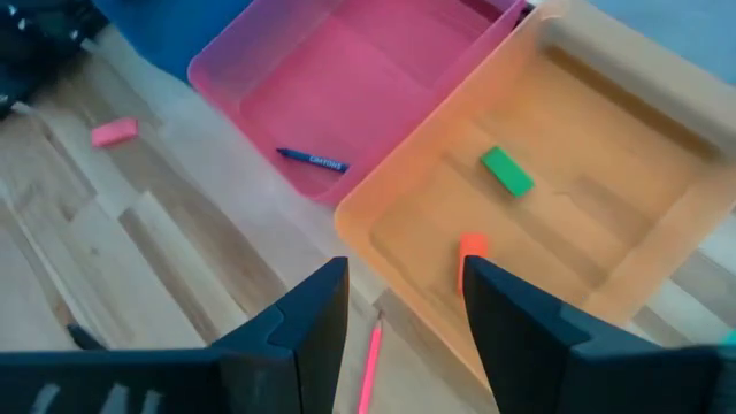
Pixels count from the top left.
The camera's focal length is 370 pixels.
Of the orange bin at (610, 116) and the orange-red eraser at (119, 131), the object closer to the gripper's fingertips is the orange bin.
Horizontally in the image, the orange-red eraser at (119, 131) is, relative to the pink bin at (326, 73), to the left.
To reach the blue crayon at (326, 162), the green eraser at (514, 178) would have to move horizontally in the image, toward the left.
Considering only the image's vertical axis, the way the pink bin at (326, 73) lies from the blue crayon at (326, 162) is up.
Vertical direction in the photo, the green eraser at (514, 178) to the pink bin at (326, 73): up.
